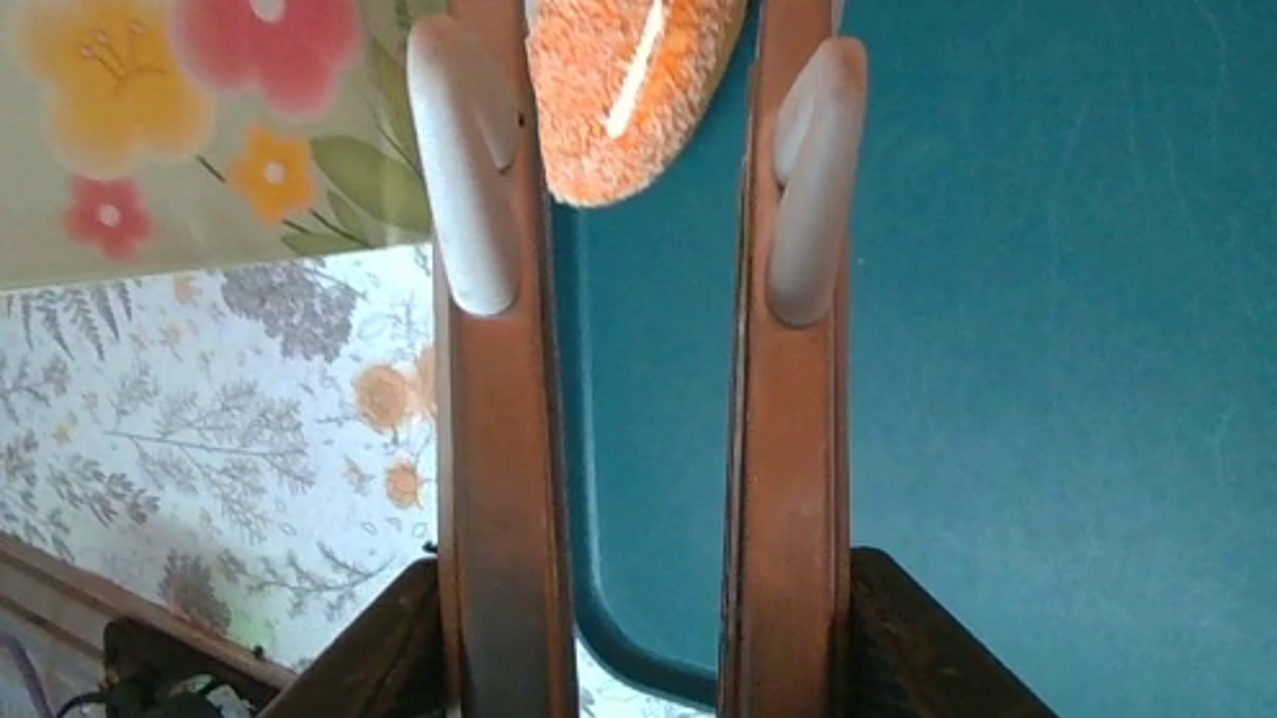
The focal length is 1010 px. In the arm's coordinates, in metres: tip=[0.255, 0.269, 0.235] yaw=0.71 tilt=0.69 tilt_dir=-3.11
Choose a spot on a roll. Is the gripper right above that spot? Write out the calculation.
Roll: pixel (637, 27)
Spot straight below the gripper: (647, 602)
Offset right in the image ≈ -0.103 m
Offset up in the image ≈ 0.089 m
Image right, in the arm's axes = (cos(yaw), sin(yaw)) = (cos(0.71), sin(0.71)) = (0.758, 0.652)
Image up, in the arm's axes = (-sin(yaw), cos(yaw)) = (-0.652, 0.758)
Move = offset right × image right + offset up × image up = -0.103 × (0.758, 0.652) + 0.089 × (-0.652, 0.758) = (-0.136, 0.000) m
Target = tip + move = (0.255, 0.269) + (-0.136, 0.000) = (0.119, 0.269) m
Length of the move = √((-0.136)² + 0.000²) = 0.136 m
Lined up (within 0.02 m)? 0.136 ≥ 0.02, so no
